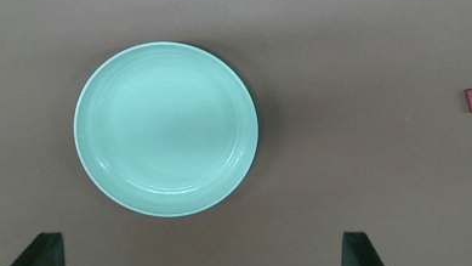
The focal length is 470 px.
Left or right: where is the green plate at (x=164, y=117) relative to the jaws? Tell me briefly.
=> Left!
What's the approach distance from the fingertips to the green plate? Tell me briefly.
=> About 14.0 in, forward only.
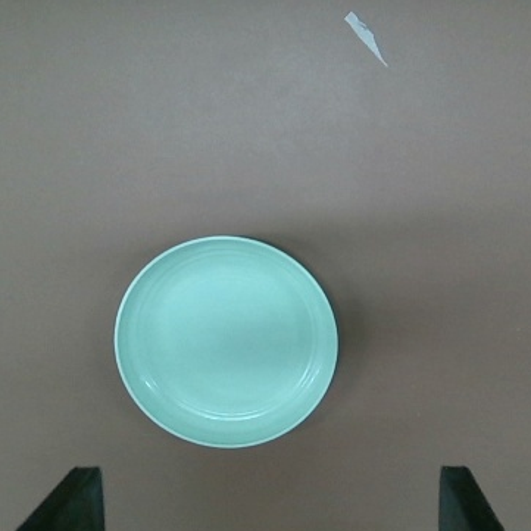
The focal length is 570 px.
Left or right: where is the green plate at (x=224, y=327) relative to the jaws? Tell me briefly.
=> Left!
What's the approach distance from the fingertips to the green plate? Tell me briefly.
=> About 14.0 in, forward only.
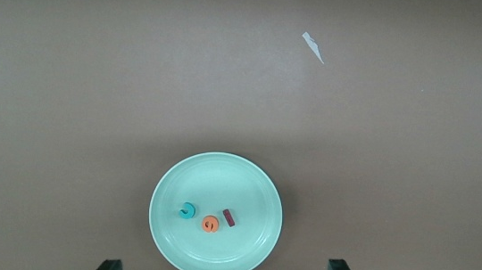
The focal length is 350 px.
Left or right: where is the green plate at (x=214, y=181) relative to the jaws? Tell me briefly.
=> Left!
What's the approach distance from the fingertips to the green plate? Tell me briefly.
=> About 14.2 in, forward only.
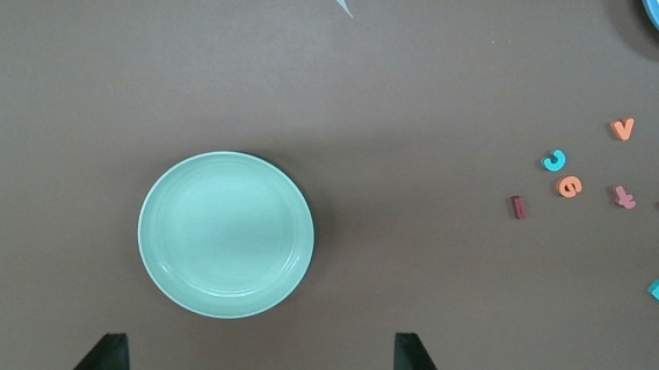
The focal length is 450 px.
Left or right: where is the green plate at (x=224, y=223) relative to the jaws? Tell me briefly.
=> Left!
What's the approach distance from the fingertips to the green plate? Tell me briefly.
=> About 14.0 in, forward only.
